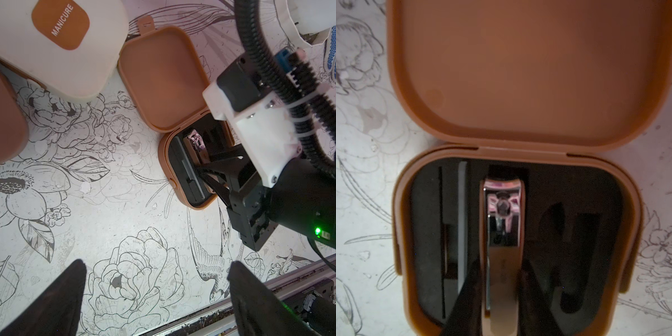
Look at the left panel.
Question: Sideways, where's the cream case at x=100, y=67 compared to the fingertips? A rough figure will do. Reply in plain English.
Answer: I'd say 57 millimeters left.

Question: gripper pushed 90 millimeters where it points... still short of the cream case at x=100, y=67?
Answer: yes

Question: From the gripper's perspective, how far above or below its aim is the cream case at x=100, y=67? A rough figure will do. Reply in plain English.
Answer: I'd say 85 millimeters up.

